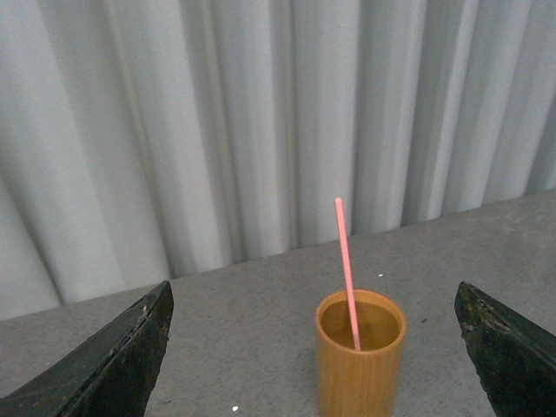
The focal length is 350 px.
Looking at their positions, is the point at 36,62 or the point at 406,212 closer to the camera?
the point at 36,62

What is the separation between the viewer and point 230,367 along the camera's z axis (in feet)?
1.412

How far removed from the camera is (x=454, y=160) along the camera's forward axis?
717mm

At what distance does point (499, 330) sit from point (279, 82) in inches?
19.83

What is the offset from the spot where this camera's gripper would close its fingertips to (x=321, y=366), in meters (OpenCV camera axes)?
(0.033, 0.125, 0.231)

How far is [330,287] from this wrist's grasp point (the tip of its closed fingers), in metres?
0.476

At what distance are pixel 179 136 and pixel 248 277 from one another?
25.6cm

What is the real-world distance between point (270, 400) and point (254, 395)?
1.9 centimetres

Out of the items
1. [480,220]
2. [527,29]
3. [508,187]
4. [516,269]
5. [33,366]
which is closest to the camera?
[33,366]

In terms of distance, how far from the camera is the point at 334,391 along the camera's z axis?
0.323 m

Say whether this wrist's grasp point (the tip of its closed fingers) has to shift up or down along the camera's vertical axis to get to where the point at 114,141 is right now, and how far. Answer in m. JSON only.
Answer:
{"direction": "up", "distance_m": 0.121}

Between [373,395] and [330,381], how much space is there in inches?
1.55

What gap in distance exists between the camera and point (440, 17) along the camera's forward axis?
22.48 inches

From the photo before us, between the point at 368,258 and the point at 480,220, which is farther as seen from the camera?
the point at 480,220

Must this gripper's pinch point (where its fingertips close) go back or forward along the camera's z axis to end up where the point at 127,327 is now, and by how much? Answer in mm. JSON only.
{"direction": "back", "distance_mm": 22}

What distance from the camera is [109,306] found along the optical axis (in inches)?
21.21

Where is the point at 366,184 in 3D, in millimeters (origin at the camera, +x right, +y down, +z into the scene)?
(175, -56, 691)

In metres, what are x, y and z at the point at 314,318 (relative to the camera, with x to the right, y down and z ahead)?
(0.051, 0.153, 0.500)

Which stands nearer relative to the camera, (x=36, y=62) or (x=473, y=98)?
(x=36, y=62)

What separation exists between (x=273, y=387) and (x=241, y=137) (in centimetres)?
37.4

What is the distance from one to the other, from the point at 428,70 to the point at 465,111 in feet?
0.400

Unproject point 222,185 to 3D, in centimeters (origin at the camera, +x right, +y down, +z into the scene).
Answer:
(-9.4, -4.6, 58.6)

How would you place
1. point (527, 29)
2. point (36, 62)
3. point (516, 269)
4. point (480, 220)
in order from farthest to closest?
point (480, 220) > point (527, 29) > point (516, 269) > point (36, 62)

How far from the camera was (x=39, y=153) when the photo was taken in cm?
45.4

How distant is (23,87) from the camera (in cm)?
41.4

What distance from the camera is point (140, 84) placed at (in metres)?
0.483

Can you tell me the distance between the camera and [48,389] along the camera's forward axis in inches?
2.41
